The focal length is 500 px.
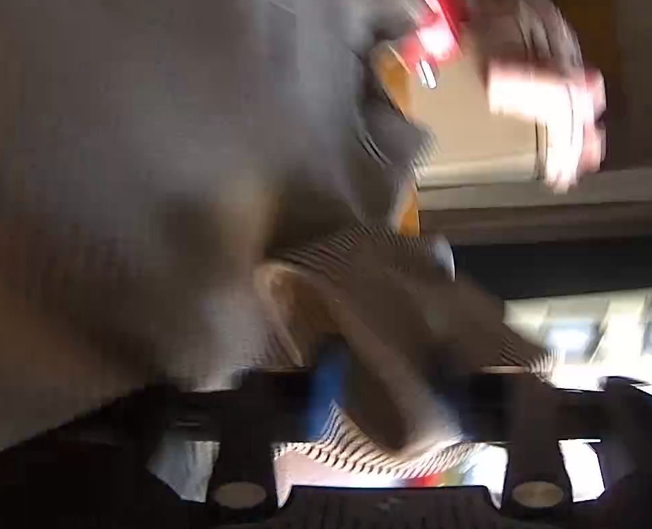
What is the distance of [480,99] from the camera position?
0.744 m

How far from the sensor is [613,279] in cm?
117.2

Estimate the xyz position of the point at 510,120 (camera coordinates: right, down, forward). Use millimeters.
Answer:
(288, -226, 737)

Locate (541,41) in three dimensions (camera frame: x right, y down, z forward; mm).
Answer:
(353, -372, 728)

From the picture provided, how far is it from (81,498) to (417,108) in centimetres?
79.8

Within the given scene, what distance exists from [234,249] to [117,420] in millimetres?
77

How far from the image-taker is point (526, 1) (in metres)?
0.776

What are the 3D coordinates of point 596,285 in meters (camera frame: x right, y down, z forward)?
(0.708, 0.065, 1.199)

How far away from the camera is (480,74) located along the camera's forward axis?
73.5 cm

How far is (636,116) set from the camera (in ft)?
4.347

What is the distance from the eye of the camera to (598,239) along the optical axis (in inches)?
44.95

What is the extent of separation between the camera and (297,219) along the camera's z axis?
0.555 feet

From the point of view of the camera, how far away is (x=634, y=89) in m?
1.311

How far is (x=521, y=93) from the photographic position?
0.691 m
